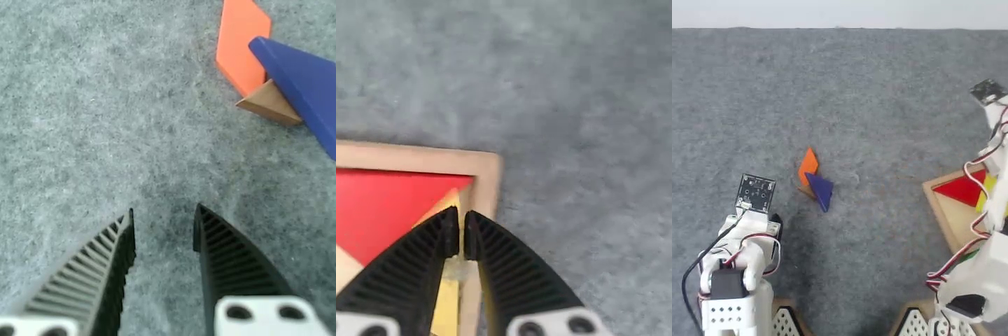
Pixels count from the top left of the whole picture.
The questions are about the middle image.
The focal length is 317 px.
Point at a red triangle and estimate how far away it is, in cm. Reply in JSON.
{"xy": [360, 203], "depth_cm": 14.7}
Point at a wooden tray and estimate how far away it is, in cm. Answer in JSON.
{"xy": [381, 150], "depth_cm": 14.5}
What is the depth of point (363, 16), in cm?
13.5
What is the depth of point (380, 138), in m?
0.15
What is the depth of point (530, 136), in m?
0.16
